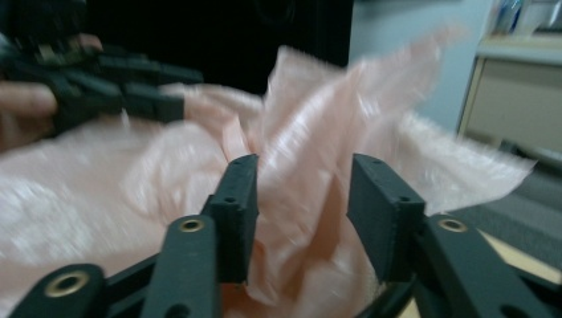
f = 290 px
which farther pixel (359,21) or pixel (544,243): Pixel (359,21)
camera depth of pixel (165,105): 20.6 cm
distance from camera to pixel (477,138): 155.6 cm
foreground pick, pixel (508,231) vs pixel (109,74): Pixel (109,74)
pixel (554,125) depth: 115.8 cm
